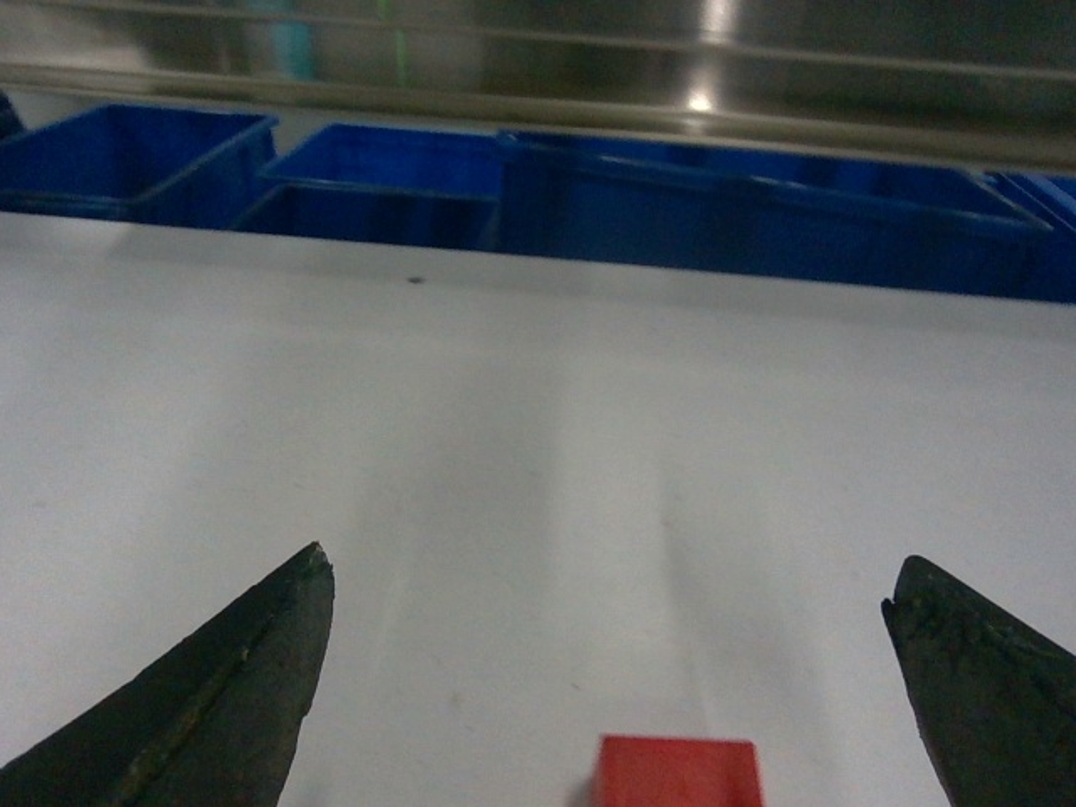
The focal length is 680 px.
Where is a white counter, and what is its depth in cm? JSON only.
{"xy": [538, 436], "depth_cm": 26.3}
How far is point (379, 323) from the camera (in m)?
0.307
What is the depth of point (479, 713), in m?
0.188
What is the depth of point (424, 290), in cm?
32.6
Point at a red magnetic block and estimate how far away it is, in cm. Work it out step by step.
Pixel: (676, 770)
Endpoints: (596, 770), (759, 770)
Size in the image = 759 - 596 = 163 px
Physical size ≈ 3.3 cm
Depth = focal length * physical size / size in the image = 680 * 3.3 / 163 = 13.8 cm
